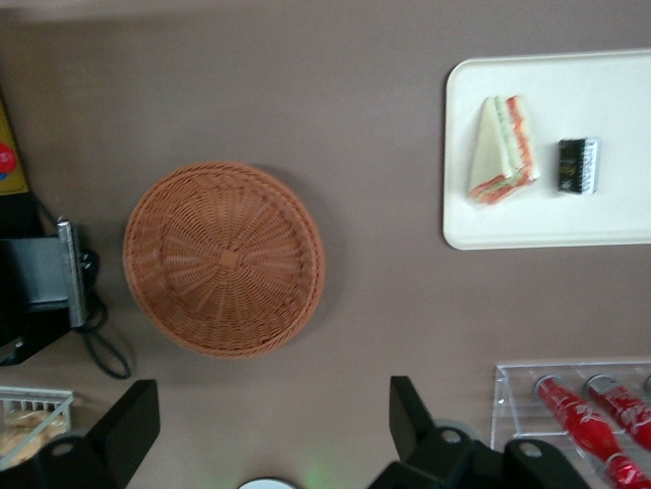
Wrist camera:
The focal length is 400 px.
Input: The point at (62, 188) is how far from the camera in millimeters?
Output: 602 mm
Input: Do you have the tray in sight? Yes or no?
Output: yes
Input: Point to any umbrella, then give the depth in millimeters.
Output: I can't see the umbrella here.
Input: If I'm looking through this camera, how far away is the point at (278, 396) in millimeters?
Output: 678 mm
